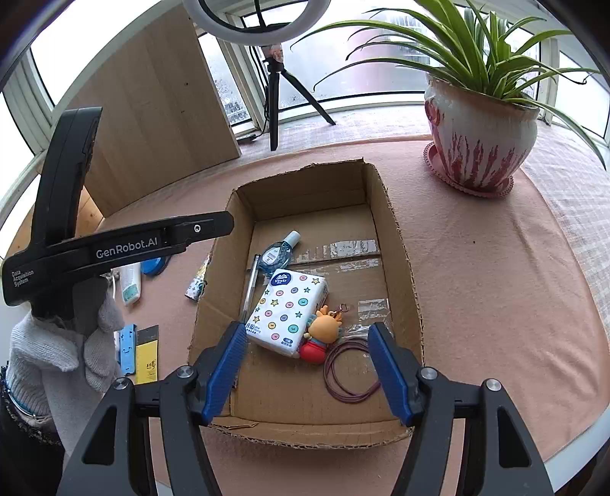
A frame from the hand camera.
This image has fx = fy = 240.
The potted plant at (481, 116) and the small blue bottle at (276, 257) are 27.0 centimetres apart.
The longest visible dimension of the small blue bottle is 5.0 centimetres.
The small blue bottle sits 24.5 centimetres from the camera.
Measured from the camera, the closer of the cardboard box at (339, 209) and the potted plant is the potted plant.
